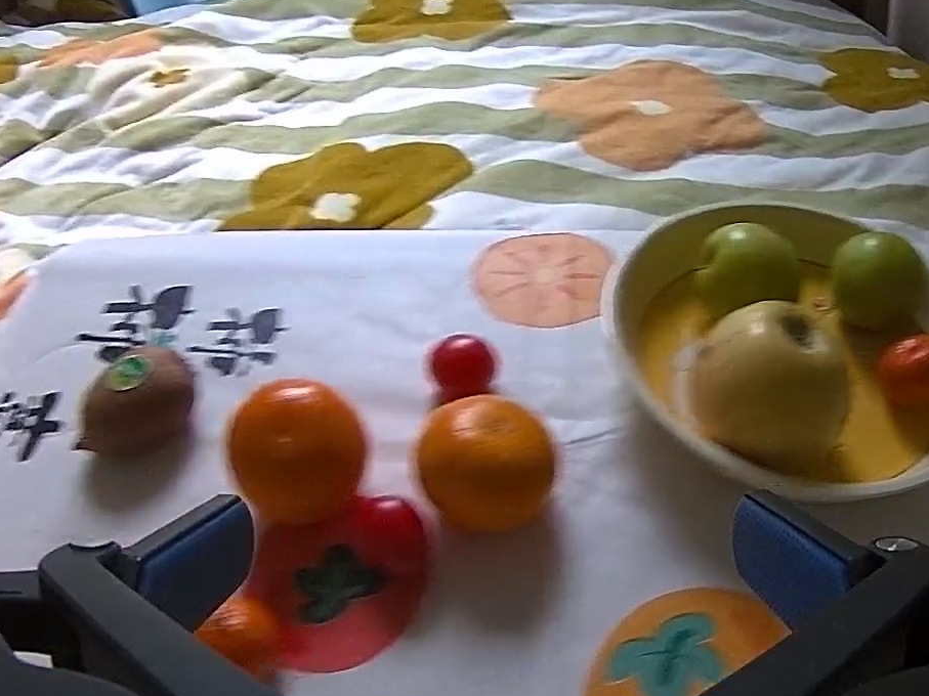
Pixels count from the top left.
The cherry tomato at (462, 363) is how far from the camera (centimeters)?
35.7
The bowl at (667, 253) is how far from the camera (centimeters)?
40.4
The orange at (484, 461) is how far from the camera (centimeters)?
29.1
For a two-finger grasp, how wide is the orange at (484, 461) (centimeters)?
5.6
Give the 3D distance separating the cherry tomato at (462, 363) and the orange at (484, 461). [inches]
3.0
